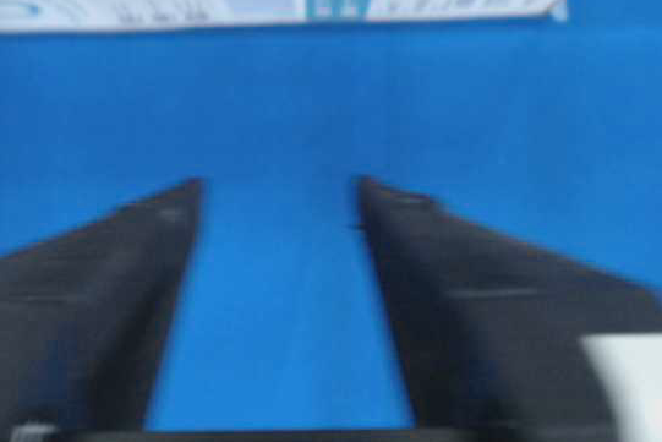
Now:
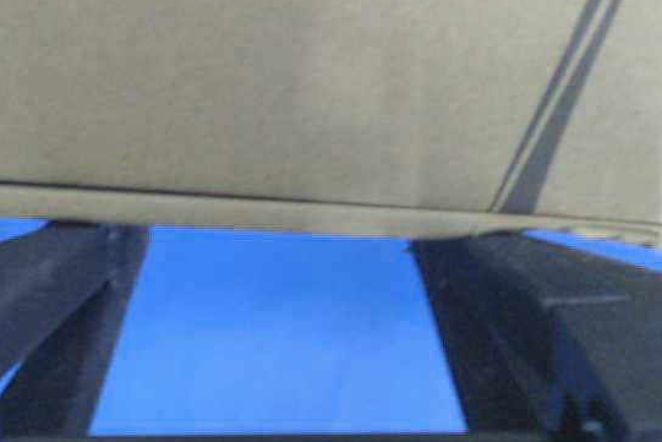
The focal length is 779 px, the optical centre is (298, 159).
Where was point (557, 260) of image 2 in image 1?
on the gripper
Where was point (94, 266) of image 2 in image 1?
on the gripper
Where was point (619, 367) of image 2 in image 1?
on the gripper
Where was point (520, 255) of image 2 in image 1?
on the gripper
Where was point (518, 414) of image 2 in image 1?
on the gripper
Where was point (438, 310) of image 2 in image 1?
on the gripper
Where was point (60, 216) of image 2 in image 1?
moved
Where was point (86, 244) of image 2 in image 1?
on the gripper
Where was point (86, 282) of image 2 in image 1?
on the gripper
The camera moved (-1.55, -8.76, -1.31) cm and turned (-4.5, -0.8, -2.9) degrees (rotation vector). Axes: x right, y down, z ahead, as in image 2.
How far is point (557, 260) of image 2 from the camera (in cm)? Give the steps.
Match in image 1: it moves with the camera, so can't triangulate
Depth by eye ≈ 11.2 cm
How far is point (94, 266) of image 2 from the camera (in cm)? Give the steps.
Match in image 1: it moves with the camera, so can't triangulate
Depth by eye ≈ 13.4 cm
